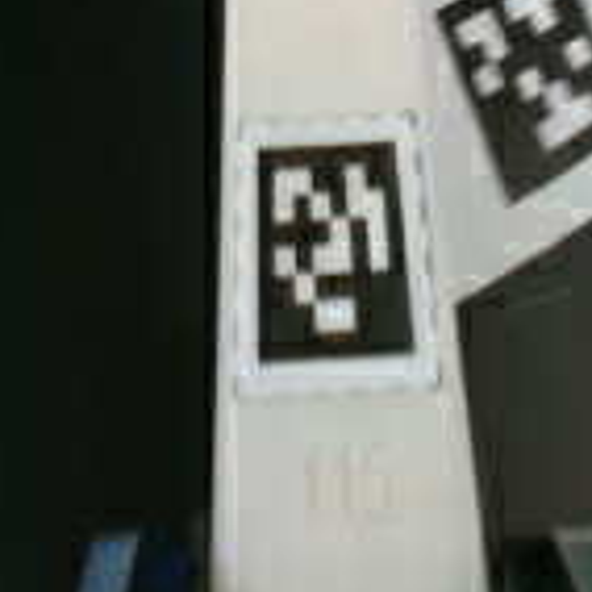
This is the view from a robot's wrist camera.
### Work out how far point 35,93 is from the camera's viewpoint.
I'd estimate 8.0 inches.

### Estimate depth: point 35,577.
Depth: 6.4 inches.

### Point 139,339 is how far from the camera?
Point 139,339 sits about 7.1 inches away.

### Measure point 139,339 to point 35,93, straight line.
roughly 2.4 inches

